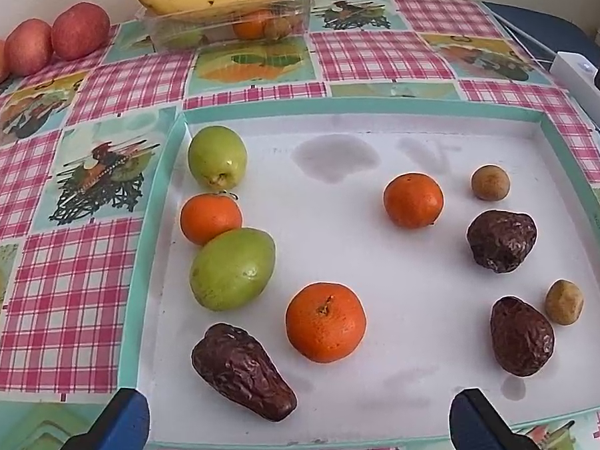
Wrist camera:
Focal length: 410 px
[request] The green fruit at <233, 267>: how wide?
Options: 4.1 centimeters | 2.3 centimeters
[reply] 4.1 centimeters
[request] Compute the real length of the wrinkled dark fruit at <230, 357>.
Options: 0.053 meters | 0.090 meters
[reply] 0.053 meters
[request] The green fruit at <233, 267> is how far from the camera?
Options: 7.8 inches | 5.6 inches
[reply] 7.8 inches
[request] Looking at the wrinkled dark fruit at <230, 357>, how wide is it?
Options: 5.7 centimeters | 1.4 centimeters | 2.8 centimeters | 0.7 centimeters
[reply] 2.8 centimeters
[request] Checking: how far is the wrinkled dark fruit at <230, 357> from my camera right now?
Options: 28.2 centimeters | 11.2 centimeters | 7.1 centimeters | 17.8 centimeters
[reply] 17.8 centimeters
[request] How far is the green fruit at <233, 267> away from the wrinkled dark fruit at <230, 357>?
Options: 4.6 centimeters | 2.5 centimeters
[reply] 4.6 centimeters
